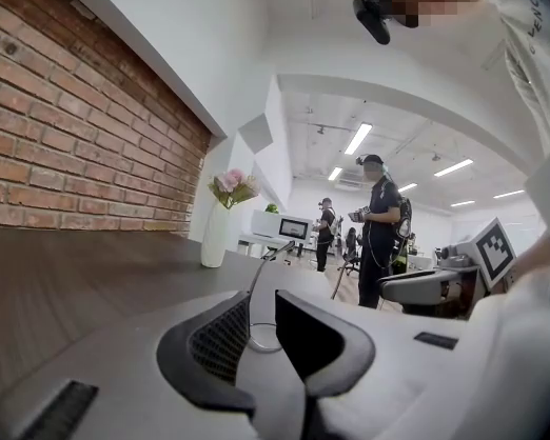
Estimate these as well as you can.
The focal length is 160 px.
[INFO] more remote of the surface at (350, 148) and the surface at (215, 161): The surface at (350, 148)
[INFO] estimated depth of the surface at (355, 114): 8 ft
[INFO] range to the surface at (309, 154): 14 ft
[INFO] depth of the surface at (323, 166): 16 ft
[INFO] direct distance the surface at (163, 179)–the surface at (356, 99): 10 ft
